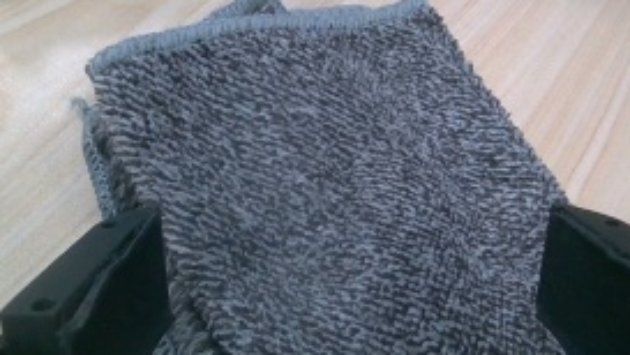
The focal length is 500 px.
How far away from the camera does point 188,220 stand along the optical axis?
0.115 m

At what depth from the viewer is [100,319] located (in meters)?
0.067

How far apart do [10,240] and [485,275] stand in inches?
4.98

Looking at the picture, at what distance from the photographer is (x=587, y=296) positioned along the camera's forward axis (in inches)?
3.18

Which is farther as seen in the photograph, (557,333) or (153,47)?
(153,47)

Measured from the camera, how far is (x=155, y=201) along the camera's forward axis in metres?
0.115

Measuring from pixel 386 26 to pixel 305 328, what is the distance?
0.096m

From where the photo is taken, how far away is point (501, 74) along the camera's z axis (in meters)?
0.189

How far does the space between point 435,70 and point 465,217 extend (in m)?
0.049

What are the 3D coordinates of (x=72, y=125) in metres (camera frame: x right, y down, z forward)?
(-0.075, -0.016, 0.154)

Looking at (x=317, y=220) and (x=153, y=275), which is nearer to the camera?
(x=153, y=275)

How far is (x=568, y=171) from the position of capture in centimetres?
17.0

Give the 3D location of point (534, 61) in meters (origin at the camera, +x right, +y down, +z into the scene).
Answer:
(0.084, -0.044, 0.195)

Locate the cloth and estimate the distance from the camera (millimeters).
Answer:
[358, 227], 125 millimeters

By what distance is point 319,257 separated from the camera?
121mm

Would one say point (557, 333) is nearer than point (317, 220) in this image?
Yes

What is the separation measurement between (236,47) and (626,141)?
14.1cm

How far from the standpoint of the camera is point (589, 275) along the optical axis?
0.262 ft
